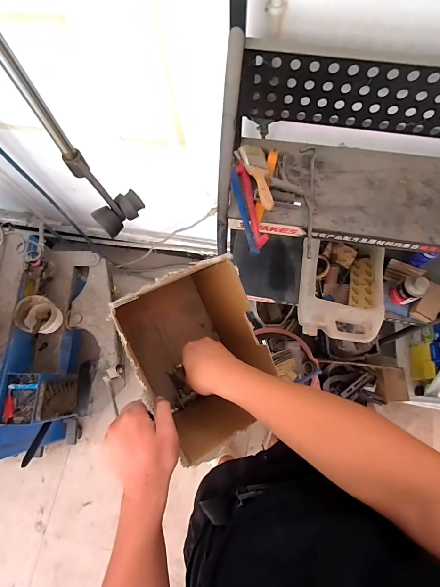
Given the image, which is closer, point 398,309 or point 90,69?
point 90,69

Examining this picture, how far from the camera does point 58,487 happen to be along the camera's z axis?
1214 millimetres

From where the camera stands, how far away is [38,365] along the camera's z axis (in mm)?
1066

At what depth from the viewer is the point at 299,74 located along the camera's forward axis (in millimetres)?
501

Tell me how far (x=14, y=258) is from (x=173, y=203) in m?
0.603

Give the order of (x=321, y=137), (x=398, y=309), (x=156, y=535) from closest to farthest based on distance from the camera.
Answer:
(x=156, y=535) < (x=321, y=137) < (x=398, y=309)

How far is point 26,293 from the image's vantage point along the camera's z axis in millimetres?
1020

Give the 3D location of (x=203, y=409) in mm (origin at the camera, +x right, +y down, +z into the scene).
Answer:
(-30, 214, 544)

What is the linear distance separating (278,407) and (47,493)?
1.336 metres

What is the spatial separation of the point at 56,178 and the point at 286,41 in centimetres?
89.1

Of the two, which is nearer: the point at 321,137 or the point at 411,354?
the point at 321,137

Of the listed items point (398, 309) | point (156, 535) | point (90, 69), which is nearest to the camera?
point (156, 535)

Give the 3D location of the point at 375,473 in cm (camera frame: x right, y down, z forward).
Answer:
(15.3, 17.7, 29.0)

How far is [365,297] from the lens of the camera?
865 mm

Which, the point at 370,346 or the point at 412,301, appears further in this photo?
the point at 370,346

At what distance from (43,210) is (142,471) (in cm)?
130.2

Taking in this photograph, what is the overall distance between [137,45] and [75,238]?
1046mm

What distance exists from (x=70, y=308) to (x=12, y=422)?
40.4 centimetres

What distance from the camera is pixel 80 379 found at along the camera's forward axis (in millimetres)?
1097

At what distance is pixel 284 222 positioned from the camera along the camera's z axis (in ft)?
2.015

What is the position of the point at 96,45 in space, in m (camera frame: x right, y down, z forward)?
(-0.257, -0.518, 0.616)

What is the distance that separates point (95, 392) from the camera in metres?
1.090

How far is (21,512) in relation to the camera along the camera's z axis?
3.844 ft
